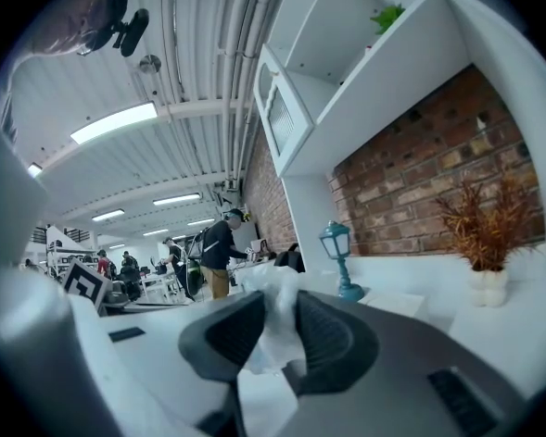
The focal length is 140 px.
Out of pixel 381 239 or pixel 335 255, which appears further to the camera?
pixel 381 239

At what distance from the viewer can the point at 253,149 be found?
2.128 m

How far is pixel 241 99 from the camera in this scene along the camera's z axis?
1.258 meters

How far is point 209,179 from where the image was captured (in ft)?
9.986

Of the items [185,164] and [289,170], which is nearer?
[289,170]

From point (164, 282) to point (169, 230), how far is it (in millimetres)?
1717

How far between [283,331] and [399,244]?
569 mm

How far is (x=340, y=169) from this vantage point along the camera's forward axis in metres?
0.633

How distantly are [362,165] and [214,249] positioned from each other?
4.991 feet

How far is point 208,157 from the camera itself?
8.419 ft

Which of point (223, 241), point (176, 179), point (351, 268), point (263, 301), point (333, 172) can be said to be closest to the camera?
point (263, 301)

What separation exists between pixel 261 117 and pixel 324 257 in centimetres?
75.4

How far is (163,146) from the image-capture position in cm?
187.2

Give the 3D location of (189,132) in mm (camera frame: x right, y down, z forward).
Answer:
(-1319, -1336, 1831)

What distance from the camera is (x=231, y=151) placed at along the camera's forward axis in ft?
7.211

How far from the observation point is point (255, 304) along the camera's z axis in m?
0.094

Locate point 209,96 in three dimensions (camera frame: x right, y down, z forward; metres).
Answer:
(-0.838, -1.552, 1.380)

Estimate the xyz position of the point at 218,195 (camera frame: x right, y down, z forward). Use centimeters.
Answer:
(-148.6, -61.5, 366.3)

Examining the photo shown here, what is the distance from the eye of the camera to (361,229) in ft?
1.895

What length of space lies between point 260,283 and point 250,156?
2.560 m

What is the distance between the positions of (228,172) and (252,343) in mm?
3025

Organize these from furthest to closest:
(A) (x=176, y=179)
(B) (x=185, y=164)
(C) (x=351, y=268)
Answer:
(A) (x=176, y=179)
(B) (x=185, y=164)
(C) (x=351, y=268)

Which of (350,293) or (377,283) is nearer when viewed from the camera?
(350,293)
